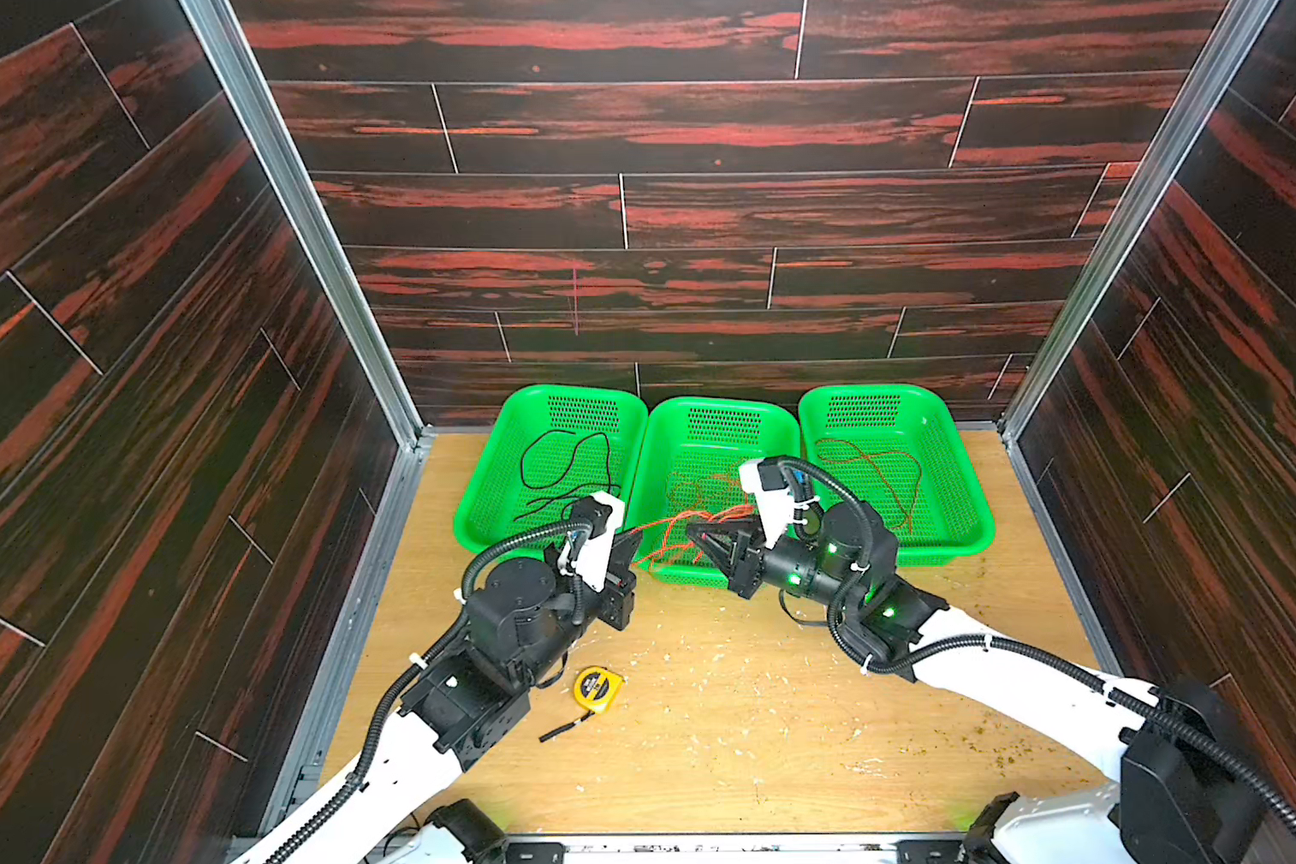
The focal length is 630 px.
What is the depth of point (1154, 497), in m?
0.88
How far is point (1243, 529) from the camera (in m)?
0.74
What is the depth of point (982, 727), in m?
0.87
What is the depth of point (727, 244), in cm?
94.1
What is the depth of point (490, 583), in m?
0.52
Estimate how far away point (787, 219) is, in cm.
90.7
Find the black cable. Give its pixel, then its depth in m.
(609, 483), 1.134 m
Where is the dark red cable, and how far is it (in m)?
(909, 523), 1.066 m
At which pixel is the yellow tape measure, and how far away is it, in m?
(597, 688), 0.885 m
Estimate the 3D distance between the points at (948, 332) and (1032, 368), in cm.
19.3
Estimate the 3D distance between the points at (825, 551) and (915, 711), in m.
0.43
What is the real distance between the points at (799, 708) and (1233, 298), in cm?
74.3
